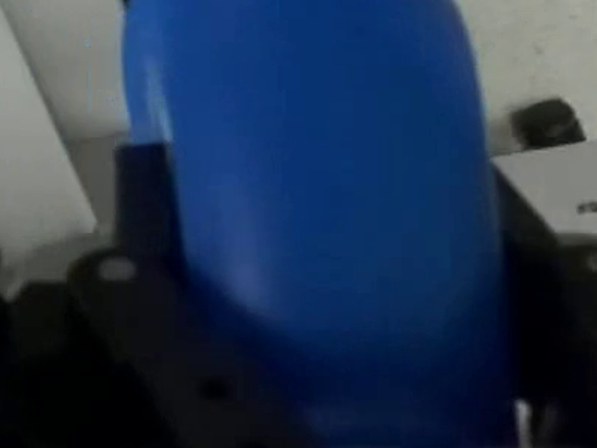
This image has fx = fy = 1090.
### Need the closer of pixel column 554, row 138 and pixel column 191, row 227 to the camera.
Pixel column 191, row 227

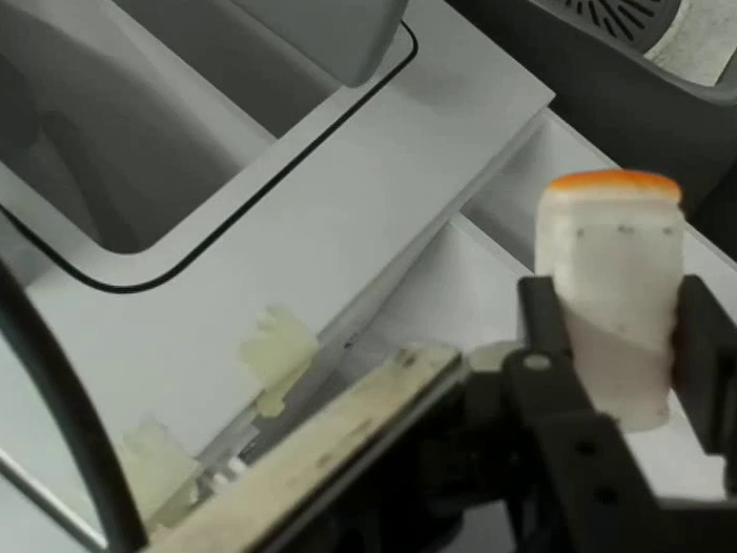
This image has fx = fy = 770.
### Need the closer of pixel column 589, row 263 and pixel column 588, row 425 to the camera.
Pixel column 588, row 425

